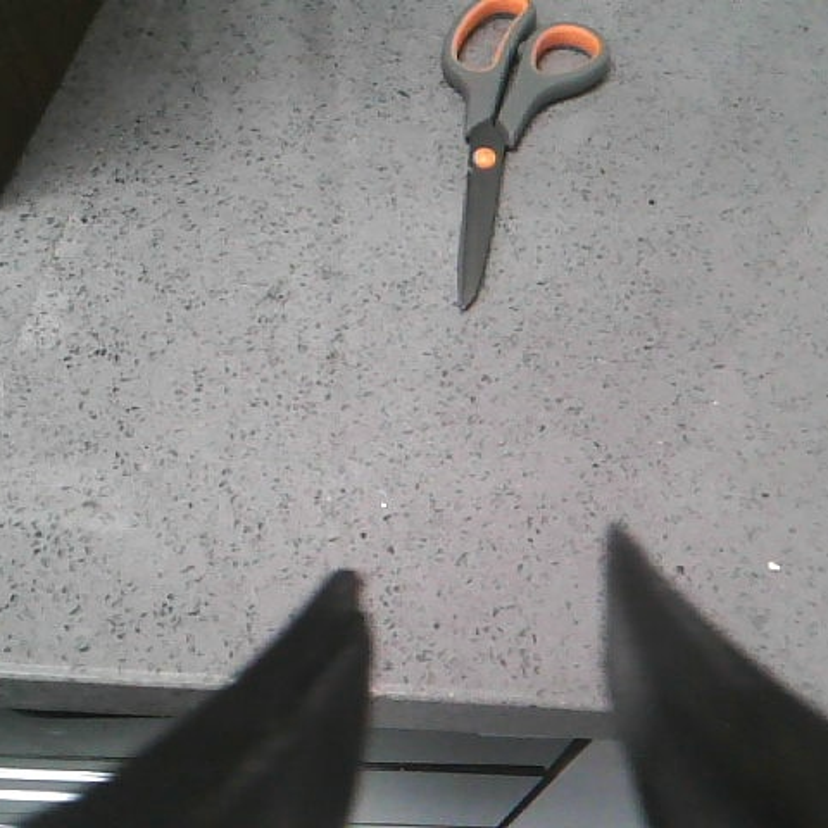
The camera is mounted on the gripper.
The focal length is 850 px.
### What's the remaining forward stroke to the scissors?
12.7 in

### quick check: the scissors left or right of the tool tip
right

